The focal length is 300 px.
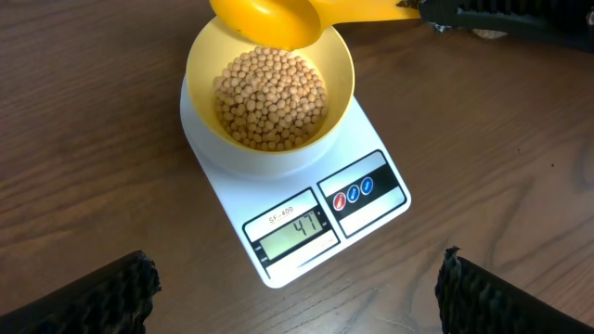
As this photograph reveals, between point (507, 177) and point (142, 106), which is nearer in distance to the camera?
point (142, 106)

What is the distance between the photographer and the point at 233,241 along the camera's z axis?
266 mm

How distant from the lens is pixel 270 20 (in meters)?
0.20

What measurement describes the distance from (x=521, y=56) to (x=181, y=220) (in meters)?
0.40

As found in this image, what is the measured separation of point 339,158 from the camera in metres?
0.27

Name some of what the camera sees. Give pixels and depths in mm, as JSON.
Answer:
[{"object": "bowl", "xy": [200, 56], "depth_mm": 216}]

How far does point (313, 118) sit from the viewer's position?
0.805 feet

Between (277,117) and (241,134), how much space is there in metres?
0.03

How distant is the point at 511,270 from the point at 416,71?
0.22 m

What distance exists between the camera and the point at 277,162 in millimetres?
233

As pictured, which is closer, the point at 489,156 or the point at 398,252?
the point at 398,252

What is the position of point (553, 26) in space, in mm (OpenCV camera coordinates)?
(103, -57, 121)

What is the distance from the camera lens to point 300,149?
8.00 inches

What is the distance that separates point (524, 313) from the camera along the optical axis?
0.07 meters

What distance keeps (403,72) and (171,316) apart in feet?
1.05

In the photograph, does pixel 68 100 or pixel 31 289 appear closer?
pixel 31 289

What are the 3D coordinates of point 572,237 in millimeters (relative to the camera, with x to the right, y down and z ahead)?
(273, 70, 299)

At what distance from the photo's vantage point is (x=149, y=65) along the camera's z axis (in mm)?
293
